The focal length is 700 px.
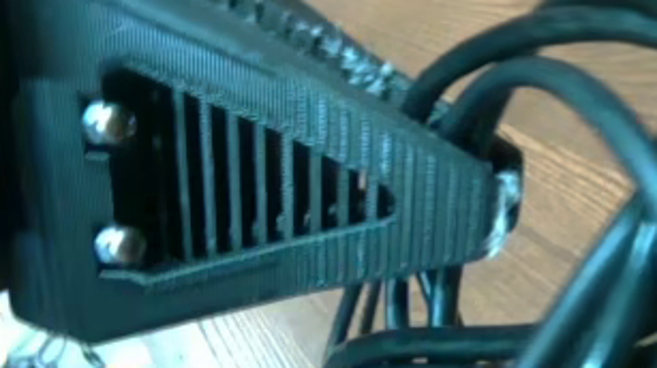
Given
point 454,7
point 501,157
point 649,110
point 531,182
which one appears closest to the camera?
point 501,157

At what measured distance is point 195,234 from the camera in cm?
12.8

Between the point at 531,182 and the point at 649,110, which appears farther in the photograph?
the point at 531,182

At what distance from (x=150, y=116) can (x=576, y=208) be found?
466 millimetres

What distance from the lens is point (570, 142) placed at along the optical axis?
566mm

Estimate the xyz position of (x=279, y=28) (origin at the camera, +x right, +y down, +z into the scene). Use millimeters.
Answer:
(-8, -27, 126)

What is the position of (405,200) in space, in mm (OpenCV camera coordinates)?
(12, 2, 107)

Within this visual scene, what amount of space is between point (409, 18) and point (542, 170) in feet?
1.070

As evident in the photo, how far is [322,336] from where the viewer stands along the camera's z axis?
2.157ft

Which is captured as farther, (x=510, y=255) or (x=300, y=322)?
(x=300, y=322)

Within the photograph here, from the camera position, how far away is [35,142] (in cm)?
12.4

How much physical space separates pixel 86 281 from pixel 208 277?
2.2cm

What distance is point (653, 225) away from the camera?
68 mm

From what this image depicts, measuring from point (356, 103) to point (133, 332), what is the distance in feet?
0.194

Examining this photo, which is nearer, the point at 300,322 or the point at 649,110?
the point at 649,110

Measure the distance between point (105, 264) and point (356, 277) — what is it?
0.044 meters

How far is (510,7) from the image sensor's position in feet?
2.330

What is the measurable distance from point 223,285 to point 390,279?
0.029m

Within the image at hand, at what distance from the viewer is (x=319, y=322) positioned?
0.670 m

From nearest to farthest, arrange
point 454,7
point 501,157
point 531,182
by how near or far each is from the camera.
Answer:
point 501,157
point 531,182
point 454,7

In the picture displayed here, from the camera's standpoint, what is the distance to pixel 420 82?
0.113 m

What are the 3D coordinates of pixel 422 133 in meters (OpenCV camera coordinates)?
(0.015, -0.008, 0.104)

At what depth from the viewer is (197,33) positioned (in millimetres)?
111
